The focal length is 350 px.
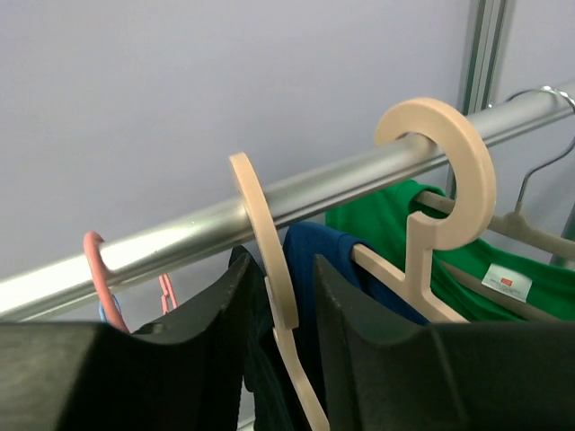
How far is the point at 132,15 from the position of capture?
27.4 cm

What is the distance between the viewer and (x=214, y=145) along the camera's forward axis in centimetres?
34.8

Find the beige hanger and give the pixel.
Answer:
[257,201]

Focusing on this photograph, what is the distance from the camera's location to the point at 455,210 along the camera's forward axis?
0.17m

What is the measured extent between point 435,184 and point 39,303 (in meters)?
0.50

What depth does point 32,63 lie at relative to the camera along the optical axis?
264 millimetres

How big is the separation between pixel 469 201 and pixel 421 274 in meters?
0.06

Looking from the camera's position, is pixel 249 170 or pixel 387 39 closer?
pixel 249 170

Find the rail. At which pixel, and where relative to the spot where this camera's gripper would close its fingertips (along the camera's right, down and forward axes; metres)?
[180, 238], offset (-0.040, -0.012, -0.015)

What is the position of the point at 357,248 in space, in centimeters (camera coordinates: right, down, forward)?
(5.3, 2.3, 27.3)

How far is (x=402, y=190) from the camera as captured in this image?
0.971 feet

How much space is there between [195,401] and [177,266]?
8.4 cm

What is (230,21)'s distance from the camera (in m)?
0.30

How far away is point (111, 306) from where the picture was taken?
125 millimetres

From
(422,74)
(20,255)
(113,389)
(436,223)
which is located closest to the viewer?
(113,389)

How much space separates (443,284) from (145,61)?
30.8cm

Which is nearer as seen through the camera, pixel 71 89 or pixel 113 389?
pixel 113 389

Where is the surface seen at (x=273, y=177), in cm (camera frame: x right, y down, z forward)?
(-1.7, -4.6, 39.3)

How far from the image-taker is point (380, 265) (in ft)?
0.81
